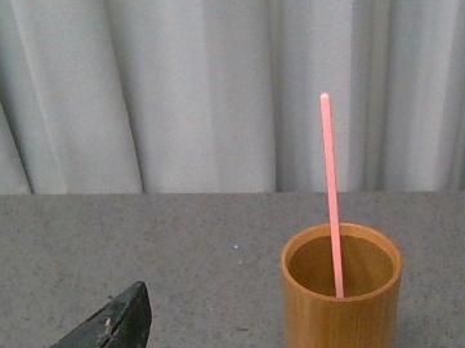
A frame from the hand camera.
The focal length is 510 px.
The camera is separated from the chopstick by 38 centimetres.
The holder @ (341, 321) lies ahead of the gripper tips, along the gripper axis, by 16 centimetres.
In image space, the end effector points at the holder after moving down.
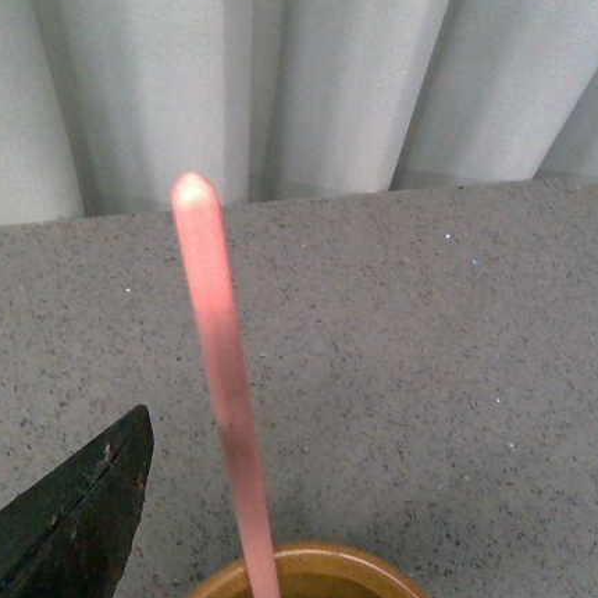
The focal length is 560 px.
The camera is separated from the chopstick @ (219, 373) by 10 centimetres.
